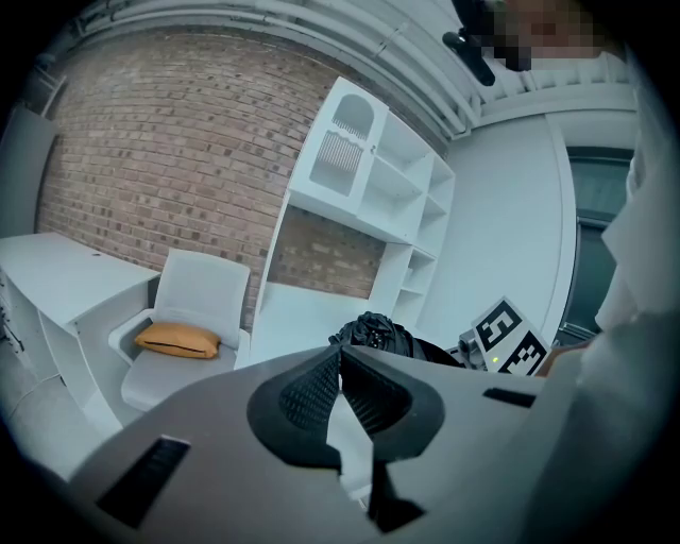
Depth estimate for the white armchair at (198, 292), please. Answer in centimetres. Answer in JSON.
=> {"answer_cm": 63.4}
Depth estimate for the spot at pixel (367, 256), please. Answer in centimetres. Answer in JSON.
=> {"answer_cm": 110.2}
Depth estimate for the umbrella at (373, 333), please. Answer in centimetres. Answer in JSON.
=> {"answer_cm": 15.5}
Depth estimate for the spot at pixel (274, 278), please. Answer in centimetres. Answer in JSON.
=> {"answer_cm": 87.0}
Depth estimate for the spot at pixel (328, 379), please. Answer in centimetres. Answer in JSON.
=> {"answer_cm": 8.8}
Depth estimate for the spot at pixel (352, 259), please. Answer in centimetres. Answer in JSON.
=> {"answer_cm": 105.8}
